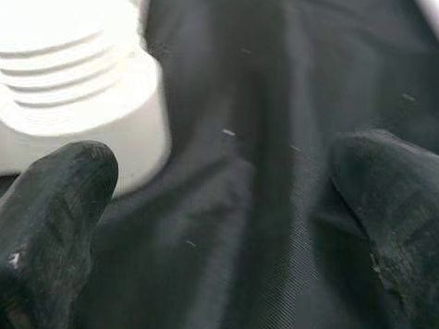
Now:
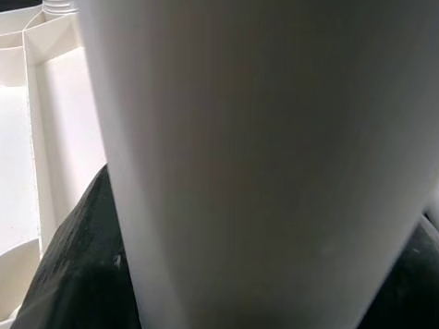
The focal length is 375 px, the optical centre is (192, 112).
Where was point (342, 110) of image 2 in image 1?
out of view
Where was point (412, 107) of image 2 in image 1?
out of view
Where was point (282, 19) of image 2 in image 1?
out of view
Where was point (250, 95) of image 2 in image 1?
out of view
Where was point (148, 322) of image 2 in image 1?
out of view
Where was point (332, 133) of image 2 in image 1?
out of view
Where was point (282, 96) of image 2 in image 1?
out of view
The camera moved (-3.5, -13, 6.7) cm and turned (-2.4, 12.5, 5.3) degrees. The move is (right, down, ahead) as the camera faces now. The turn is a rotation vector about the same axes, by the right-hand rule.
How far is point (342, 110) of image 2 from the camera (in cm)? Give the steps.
Match in image 1: out of view, so can't triangulate
Estimated depth ≈ 5.0 cm
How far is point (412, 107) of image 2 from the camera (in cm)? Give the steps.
Match in image 1: out of view, so can't triangulate
Estimated depth ≈ 5.5 cm
